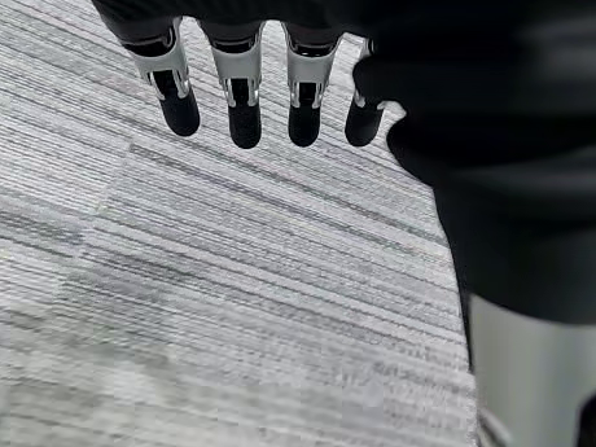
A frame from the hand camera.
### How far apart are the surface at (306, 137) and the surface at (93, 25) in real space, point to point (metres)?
Just about 0.350m.

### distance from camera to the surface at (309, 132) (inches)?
Around 7.3in.

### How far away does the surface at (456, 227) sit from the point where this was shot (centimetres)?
That's 6.9cm.

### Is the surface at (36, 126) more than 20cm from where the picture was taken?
yes

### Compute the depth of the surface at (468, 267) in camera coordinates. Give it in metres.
Its depth is about 0.072m.

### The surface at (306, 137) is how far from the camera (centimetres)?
I'd estimate 19.0cm.

